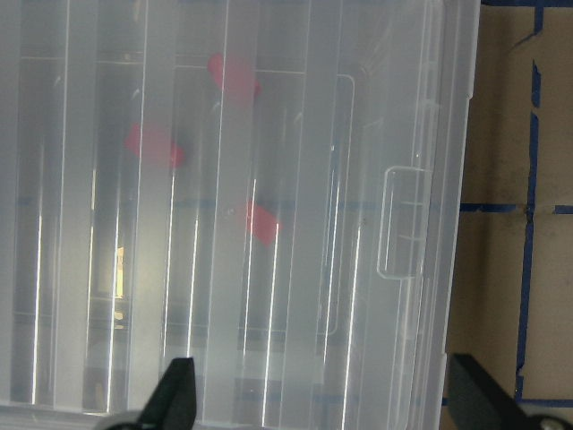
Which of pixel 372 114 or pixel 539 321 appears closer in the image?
pixel 372 114

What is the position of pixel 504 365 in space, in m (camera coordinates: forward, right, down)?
(0.505, 0.260, 0.187)

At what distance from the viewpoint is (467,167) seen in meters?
0.491

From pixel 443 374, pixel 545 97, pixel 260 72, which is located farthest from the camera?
pixel 545 97

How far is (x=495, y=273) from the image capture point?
0.498 m

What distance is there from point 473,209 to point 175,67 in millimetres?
365

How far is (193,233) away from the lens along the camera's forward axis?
0.372 meters

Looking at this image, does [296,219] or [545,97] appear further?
[545,97]

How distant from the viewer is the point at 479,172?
19.32 inches

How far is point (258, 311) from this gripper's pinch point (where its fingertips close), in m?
0.220

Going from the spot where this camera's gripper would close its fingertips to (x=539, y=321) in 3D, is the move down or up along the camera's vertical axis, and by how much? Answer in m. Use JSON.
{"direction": "down", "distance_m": 0.072}

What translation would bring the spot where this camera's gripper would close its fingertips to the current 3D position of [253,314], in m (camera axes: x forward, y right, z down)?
(0.214, -0.045, 0.033)

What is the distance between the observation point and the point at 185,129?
36.7 centimetres

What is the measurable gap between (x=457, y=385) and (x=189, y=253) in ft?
0.913

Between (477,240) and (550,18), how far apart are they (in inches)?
10.69

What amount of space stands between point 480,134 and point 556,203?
4.87 inches

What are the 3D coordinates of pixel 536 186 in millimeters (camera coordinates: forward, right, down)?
(491, 291, -30)

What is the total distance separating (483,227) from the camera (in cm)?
49.5

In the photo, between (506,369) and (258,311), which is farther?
(506,369)

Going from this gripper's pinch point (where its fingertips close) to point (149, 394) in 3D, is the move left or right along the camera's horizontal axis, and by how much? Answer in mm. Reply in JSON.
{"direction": "left", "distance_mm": 140}

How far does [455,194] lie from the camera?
1.040ft

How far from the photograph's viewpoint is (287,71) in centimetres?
36.2

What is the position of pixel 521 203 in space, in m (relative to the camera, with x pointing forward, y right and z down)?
(0.492, 0.274, -0.010)

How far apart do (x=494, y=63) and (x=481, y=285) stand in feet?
0.863

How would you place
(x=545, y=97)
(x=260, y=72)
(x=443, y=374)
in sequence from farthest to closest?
1. (x=545, y=97)
2. (x=260, y=72)
3. (x=443, y=374)

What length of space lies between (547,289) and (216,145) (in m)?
0.427

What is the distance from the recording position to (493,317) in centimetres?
50.1
